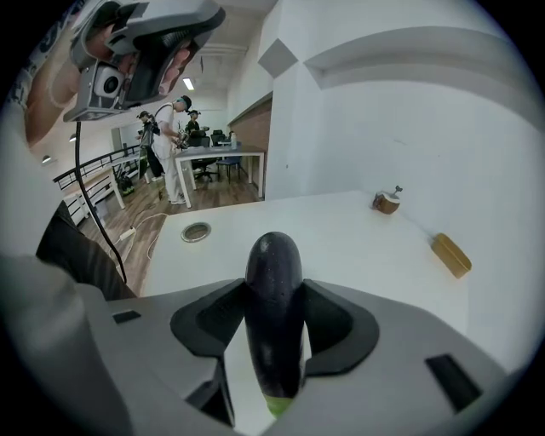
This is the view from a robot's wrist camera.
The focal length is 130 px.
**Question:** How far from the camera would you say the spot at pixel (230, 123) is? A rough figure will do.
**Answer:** It's 4.25 metres away.

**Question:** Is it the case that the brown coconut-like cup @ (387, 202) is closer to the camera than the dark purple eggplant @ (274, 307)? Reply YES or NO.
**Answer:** NO

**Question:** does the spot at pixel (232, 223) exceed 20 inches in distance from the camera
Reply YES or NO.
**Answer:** NO

